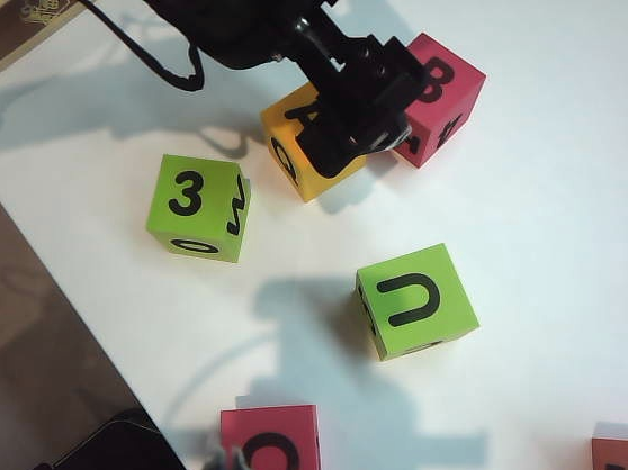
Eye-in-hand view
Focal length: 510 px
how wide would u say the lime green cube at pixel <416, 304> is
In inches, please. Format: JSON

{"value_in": 2.1}

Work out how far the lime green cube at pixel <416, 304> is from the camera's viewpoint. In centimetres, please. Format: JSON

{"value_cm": 28.2}

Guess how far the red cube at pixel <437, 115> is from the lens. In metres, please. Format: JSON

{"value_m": 0.310}

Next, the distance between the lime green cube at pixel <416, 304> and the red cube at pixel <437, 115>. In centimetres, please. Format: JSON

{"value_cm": 11.7}

